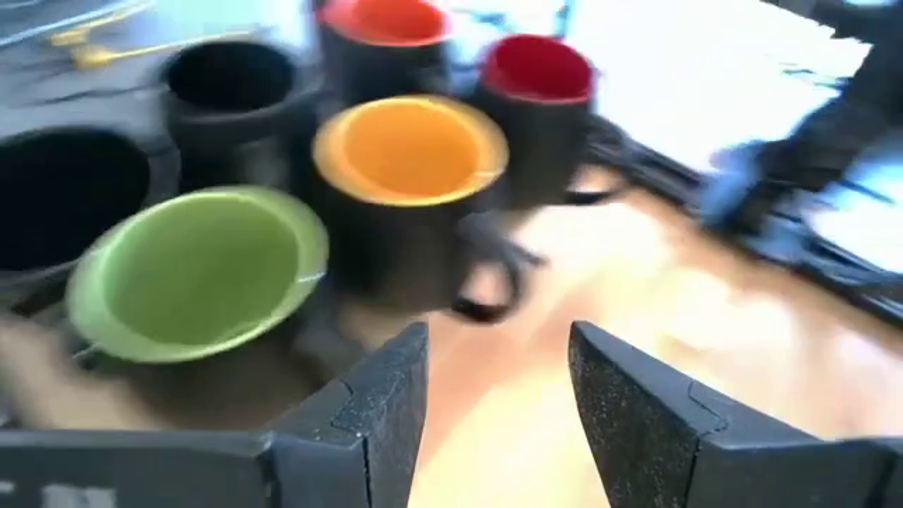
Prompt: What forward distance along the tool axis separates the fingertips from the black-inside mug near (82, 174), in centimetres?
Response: 16.3 cm

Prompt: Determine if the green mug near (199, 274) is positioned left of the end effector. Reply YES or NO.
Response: YES

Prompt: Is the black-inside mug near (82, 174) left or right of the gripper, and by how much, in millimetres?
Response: 225 mm left

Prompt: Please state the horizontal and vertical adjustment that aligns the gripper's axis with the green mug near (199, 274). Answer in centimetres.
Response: 12.6 cm left; 2.1 cm down

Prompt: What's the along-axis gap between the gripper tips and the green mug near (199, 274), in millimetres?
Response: 94 mm

